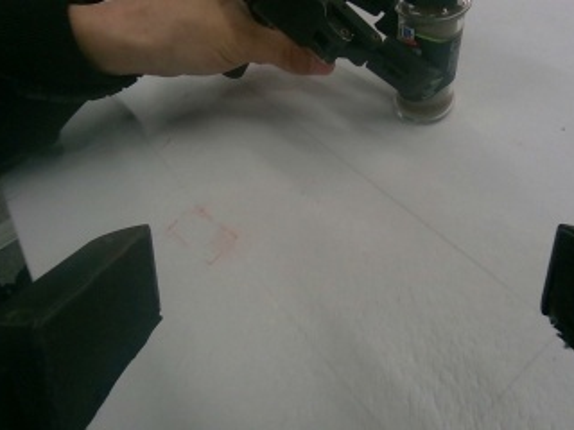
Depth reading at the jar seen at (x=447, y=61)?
8.9 in
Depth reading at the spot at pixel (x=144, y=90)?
13.8 in
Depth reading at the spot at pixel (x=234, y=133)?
11.7 in
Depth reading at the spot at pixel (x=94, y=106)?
13.8 in
